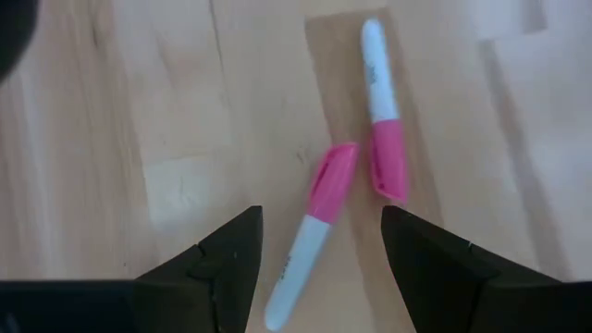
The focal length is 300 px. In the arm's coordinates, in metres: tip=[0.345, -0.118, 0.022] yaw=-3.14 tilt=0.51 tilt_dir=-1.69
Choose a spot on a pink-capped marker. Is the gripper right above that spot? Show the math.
Pink-capped marker: at (331, 181)
Where the gripper would land: (317, 220)
Offset right in the image ≈ 0.007 m
Offset up in the image ≈ 0.018 m
Image right, in the arm's axes = (cos(yaw), sin(yaw)) = (cos(-3.14), sin(-3.14)) = (-1.000, -0.002)
Image up, in the arm's axes = (-sin(yaw), cos(yaw)) = (0.002, -1.000)
Move = offset right · image right + offset up · image up = 0.007 · (-1.000, -0.002) + 0.018 · (0.002, -1.000) = (-0.007, -0.018) m
Target = tip + move = (0.345, -0.118) + (-0.007, -0.018) = (0.338, -0.136) m
Length of the move = √((-0.007)² + (-0.018)²) = 0.019 m
Lined up (within 0.02 m)? 0.019 < 0.02, so yes
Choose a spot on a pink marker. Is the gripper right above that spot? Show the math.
Pink marker: at (389, 166)
Where the gripper would land: (317, 220)
Offset right in the image ≈ 0.034 m
Offset up in the image ≈ 0.025 m
Image right, in the arm's axes = (cos(yaw), sin(yaw)) = (cos(-3.14), sin(-3.14)) = (-1.000, -0.002)
Image up, in the arm's axes = (-sin(yaw), cos(yaw)) = (0.002, -1.000)
Move = offset right · image right + offset up · image up = 0.034 · (-1.000, -0.002) + 0.025 · (0.002, -1.000) = (-0.034, -0.025) m
Target = tip + move = (0.345, -0.118) + (-0.034, -0.025) = (0.311, -0.143) m
Length of the move = √((-0.034)² + (-0.025)²) = 0.042 m
Lined up (within 0.02 m)? 0.042 ≥ 0.02, so no
